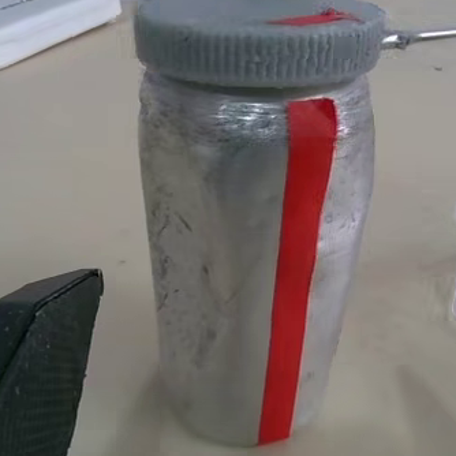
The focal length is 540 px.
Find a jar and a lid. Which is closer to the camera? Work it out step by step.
Jar: pixel (255, 257), depth ≈ 10.9 cm
Lid: pixel (258, 34), depth ≈ 8.8 cm
Comparison: 8.8 < 10.9
Closer to the camera: lid
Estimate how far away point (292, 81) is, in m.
0.091
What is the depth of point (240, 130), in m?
0.096
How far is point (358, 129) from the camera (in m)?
0.103
